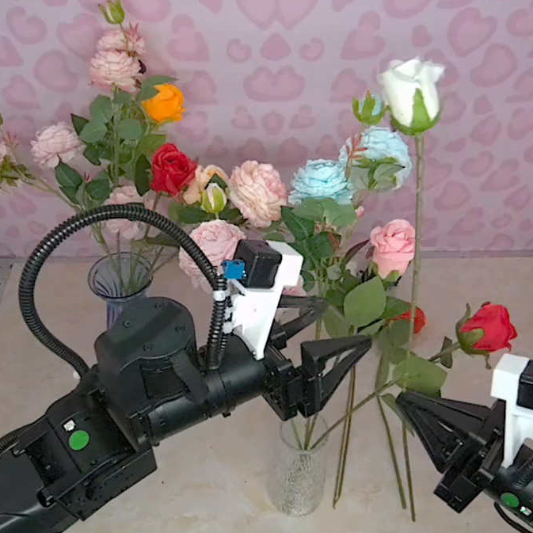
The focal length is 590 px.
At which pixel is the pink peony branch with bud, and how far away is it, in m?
(0, 165), 0.855 m
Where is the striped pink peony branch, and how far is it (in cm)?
(256, 189), 67.9 cm
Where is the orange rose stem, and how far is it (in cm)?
(119, 134), 85.7 cm
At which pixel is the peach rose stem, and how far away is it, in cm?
(203, 175), 71.3 cm
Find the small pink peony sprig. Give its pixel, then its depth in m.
(117, 60), 0.796 m
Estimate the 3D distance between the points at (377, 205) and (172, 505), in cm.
69.0
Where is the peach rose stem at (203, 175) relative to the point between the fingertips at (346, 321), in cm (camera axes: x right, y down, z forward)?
-14.2, -17.2, 16.6
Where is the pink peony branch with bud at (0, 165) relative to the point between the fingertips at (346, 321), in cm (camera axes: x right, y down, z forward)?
-44.4, -21.9, 30.7
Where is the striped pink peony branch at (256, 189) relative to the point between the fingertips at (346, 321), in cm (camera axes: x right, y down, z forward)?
-7.9, -14.8, 13.2
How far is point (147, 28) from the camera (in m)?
0.921
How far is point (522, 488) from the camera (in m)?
0.504
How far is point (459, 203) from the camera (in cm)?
117.7
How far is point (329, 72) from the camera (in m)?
0.975
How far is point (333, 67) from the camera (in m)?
0.970
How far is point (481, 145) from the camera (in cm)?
107.8
